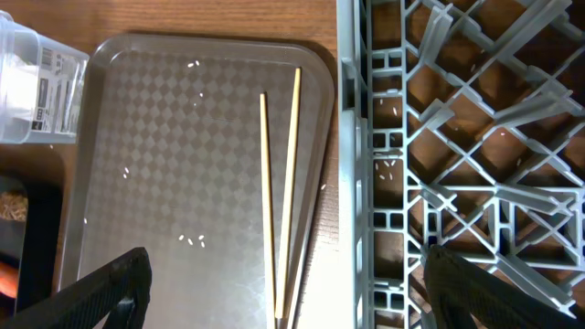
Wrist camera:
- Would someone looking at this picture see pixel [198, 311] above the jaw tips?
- No.
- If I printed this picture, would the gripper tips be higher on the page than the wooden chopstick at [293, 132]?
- No.
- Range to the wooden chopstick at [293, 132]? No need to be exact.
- I'd estimate 282 millimetres.
